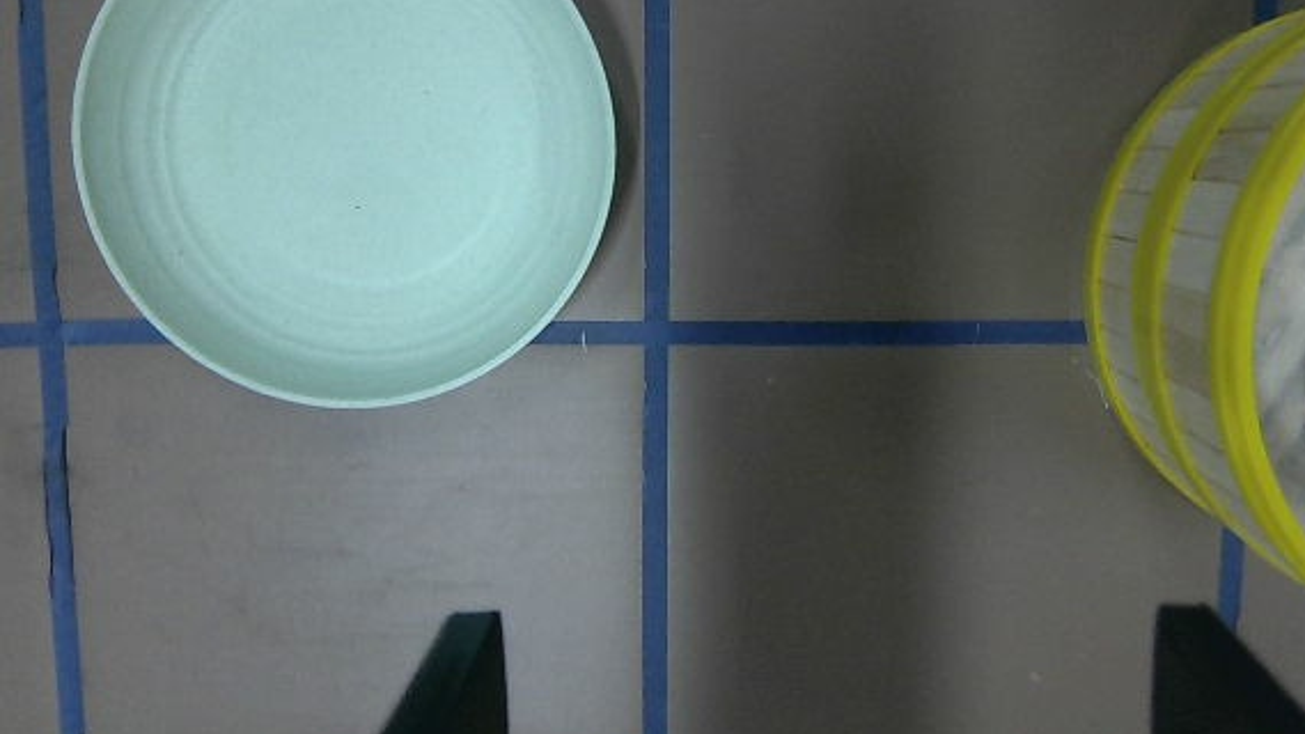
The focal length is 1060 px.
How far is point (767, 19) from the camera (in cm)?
42.1
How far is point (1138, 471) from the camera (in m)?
0.44
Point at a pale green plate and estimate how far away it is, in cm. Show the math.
Location: (345, 111)
Edge pixels: (74, 137), (613, 137)
Apparent size = 613 − 74 = 539 px
Actual size ≈ 20.0 cm
Depth = focal length × actual size ÷ apparent size = 1060 × 20.0 ÷ 539 = 39.3 cm
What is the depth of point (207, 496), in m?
0.43
